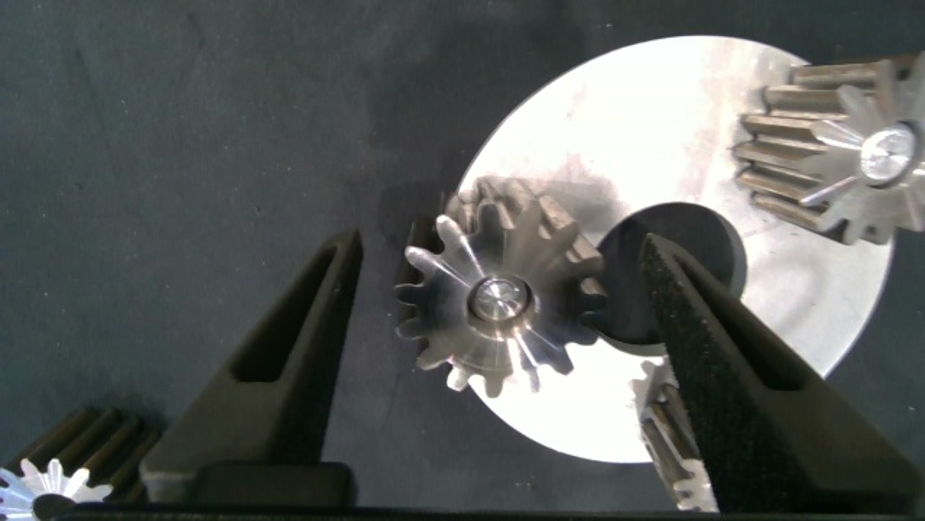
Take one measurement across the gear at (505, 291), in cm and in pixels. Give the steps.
Real size ≈ 4.8 cm
Edges: (438, 366), (570, 220)
Size in the image = sqrt((570 - 438)^2 + (366 - 220)^2) = 197 px
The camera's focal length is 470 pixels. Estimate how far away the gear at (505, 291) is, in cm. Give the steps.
Depth = focal length * real size / size in the image = 470 * 4.8 / 197 = 11.5 cm
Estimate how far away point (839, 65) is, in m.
0.110
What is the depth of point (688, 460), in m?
0.137
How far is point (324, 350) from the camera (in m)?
0.090
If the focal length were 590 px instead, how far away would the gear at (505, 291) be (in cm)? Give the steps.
Depth = focal length * real size / size in the image = 590 * 4.8 / 197 = 14.4 cm
